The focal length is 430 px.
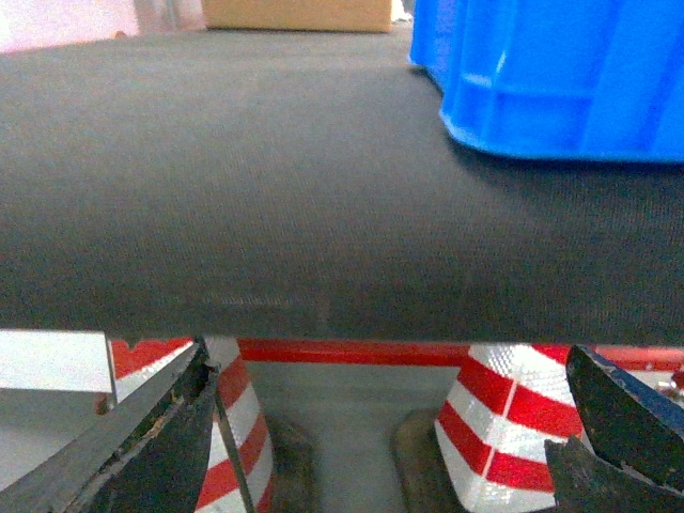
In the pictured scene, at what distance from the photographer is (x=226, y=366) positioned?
0.595 meters

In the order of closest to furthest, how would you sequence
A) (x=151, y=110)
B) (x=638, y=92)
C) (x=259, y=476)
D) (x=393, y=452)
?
(x=638, y=92) → (x=151, y=110) → (x=259, y=476) → (x=393, y=452)

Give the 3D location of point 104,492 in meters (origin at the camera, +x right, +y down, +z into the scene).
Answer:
(-0.038, 0.034, 0.065)

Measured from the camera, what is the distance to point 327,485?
89.3 centimetres

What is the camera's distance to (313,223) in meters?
0.173

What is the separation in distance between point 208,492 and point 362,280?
23.18 inches

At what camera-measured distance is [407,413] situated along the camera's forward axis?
1085mm

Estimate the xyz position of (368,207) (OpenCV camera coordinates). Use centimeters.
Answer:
(0.7, -2.4, 17.7)

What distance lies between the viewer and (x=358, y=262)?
16.4cm

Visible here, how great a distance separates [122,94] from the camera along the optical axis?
1.072 ft

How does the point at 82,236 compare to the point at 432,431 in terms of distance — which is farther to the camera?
the point at 432,431

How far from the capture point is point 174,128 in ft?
0.804

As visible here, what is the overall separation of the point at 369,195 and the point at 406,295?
1.87 inches

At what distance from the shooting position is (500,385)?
63.7 centimetres

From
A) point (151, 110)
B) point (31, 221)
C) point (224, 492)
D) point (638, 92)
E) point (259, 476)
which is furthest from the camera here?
point (259, 476)

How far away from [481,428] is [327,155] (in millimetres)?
618

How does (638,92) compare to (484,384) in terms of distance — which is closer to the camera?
(638,92)

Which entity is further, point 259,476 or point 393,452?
point 393,452

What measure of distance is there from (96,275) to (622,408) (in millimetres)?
176

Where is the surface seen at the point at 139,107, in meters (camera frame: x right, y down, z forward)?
(-0.144, -0.108, 0.291)

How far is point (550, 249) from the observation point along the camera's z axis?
16.2 centimetres

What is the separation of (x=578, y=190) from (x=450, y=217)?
5.5 cm

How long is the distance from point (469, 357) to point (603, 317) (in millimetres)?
621
